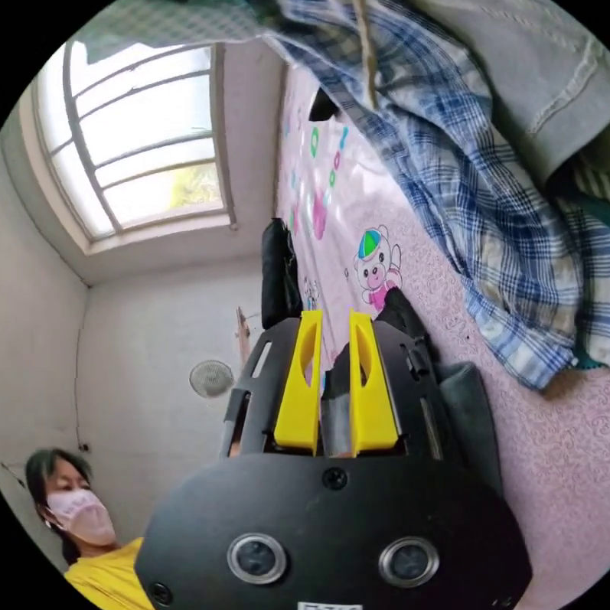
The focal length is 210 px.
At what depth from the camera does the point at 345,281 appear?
46.7 cm

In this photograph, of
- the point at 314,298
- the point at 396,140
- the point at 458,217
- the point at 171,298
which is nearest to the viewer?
the point at 458,217

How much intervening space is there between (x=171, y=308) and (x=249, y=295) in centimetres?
101.1

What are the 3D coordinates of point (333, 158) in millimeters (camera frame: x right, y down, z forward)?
(59, -355, 450)

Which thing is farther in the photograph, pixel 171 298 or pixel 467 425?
pixel 171 298

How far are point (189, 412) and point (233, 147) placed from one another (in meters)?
2.560

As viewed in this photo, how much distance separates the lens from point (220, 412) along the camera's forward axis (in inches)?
77.57

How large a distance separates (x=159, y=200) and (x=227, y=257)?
45.74 inches

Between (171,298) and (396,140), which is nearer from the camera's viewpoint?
(396,140)

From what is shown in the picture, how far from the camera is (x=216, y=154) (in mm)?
1615

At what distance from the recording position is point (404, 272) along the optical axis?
10.21 inches

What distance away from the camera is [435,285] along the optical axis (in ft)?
0.669

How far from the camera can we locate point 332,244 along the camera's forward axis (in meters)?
0.527

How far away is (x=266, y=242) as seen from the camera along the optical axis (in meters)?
1.271

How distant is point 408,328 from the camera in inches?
9.02

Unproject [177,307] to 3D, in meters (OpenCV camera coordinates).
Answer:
(-1.588, 0.019, 2.427)

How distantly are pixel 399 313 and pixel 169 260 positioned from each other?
10.003 ft

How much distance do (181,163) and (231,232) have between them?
995mm

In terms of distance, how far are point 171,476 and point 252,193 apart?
3085 millimetres

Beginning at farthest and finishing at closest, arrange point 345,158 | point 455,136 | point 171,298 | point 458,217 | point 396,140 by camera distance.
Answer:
point 171,298
point 345,158
point 396,140
point 458,217
point 455,136

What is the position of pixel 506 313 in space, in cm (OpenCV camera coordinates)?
(14.5, 0.5, 11.1)

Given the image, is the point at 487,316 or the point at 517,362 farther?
the point at 487,316

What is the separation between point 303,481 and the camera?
4.2 centimetres
